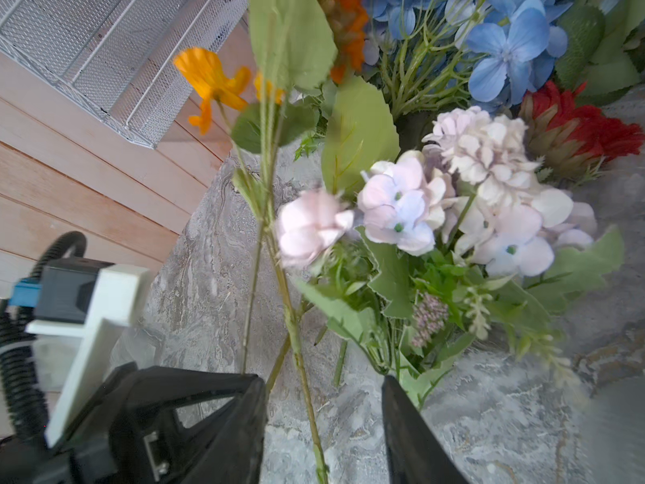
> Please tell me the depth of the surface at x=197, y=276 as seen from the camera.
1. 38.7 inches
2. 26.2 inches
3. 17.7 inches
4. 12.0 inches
3.
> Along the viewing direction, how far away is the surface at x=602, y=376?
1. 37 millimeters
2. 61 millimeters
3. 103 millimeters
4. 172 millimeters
4.
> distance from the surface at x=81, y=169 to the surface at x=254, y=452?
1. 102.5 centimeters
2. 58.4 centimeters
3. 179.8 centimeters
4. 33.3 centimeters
2.
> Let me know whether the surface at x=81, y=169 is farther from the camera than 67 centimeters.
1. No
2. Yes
1.
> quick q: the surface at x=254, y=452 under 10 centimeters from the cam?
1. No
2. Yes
2.
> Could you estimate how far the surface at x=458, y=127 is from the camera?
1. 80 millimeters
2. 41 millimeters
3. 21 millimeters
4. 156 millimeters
4.
